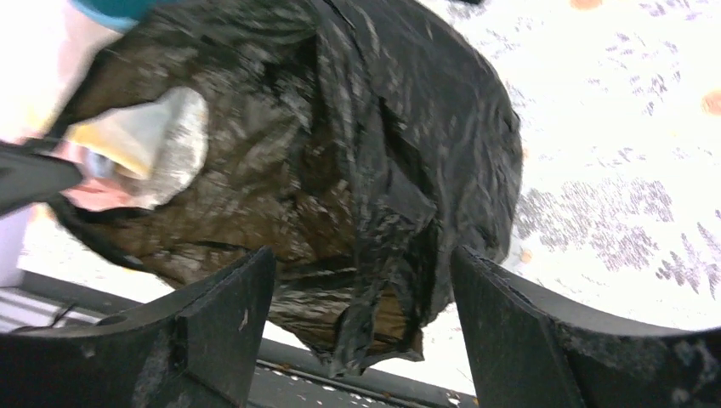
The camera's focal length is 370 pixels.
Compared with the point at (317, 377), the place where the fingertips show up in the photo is higher.
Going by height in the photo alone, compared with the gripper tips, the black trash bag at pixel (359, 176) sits higher.
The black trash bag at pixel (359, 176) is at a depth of 15 cm.
